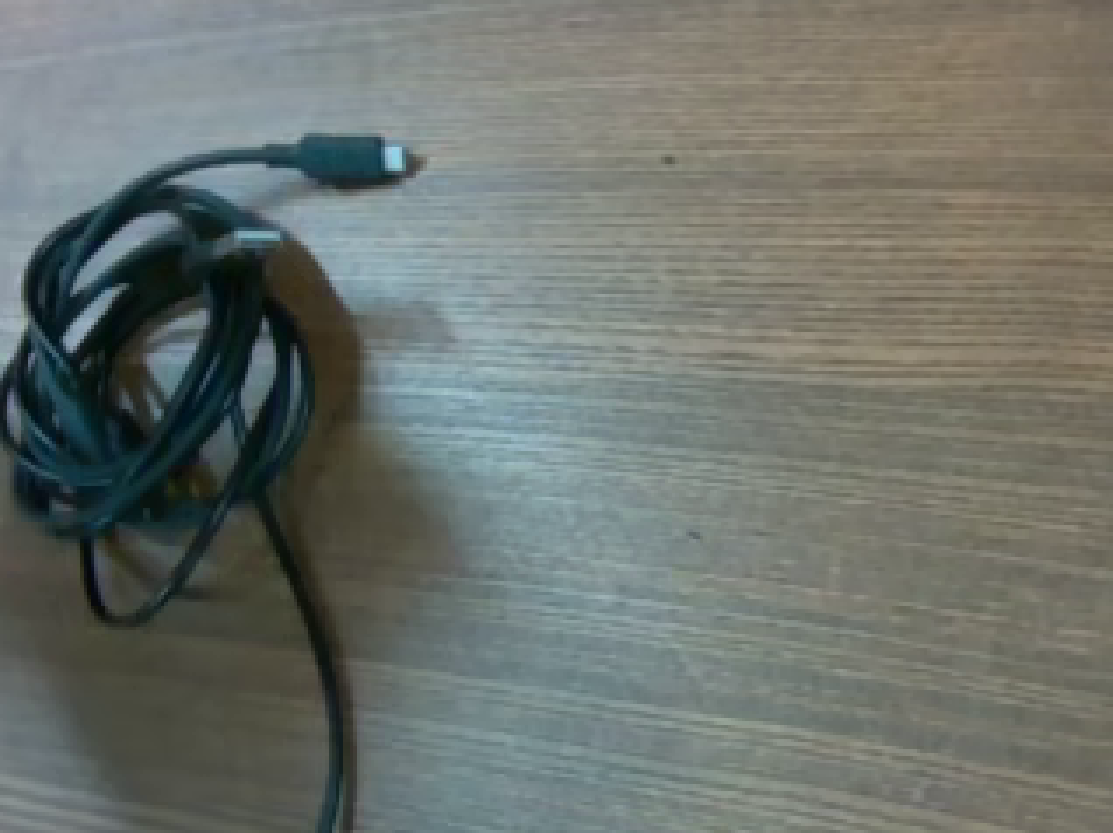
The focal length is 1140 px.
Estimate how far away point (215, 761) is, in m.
0.31
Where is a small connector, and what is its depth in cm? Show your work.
Location: (351, 162)
Endpoints: (278, 161), (411, 161)
Apparent span = 411 − 278 = 133 px
Physical span ≈ 4.0 cm
Depth = focal length × physical span ÷ apparent span = 1140 × 4.0 ÷ 133 = 34.3 cm
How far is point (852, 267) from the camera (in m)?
0.28
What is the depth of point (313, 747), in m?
0.30
